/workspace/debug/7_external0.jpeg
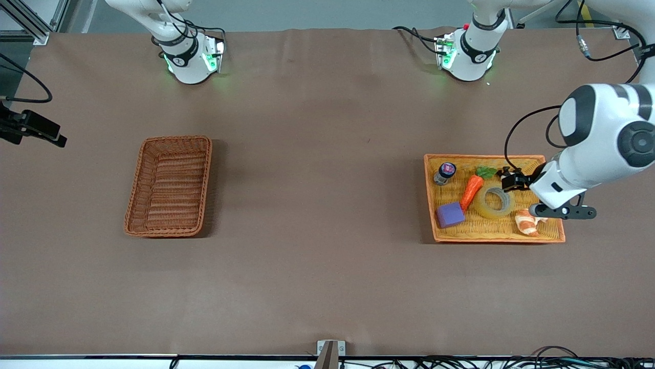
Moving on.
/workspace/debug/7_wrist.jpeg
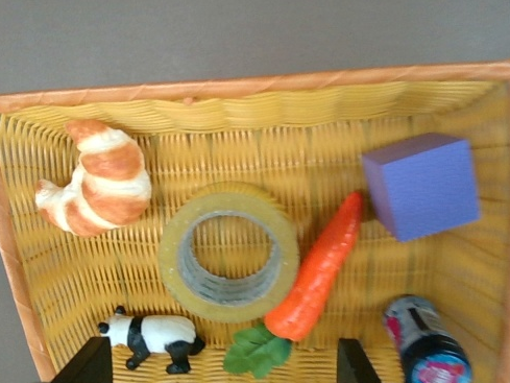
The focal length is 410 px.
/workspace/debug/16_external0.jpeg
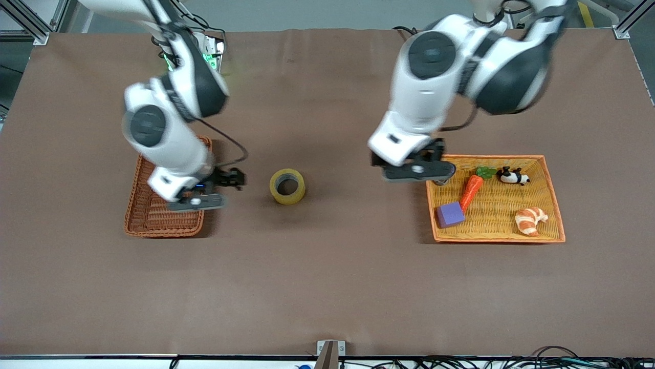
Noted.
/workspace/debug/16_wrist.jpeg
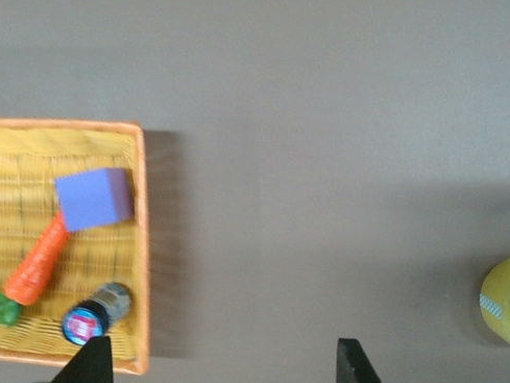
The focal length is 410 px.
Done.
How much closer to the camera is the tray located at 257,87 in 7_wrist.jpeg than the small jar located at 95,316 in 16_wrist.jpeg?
0.149 m
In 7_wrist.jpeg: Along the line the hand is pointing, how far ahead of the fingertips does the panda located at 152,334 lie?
approximately 0.193 m
